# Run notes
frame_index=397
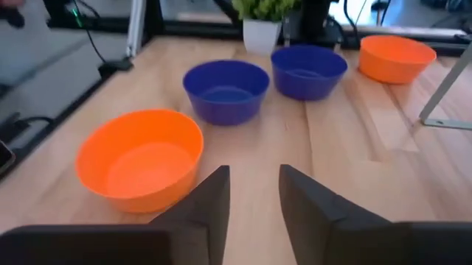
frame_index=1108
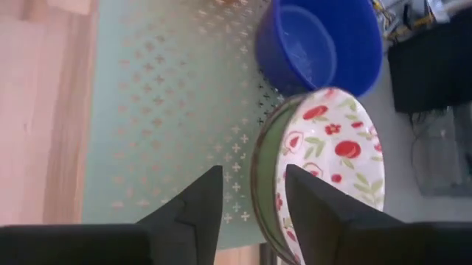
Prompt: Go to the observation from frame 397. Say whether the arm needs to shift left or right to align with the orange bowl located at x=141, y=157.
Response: left

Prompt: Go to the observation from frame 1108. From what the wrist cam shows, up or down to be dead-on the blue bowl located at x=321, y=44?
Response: up

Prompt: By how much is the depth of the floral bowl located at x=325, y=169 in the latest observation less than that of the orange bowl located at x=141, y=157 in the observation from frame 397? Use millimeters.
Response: 66mm

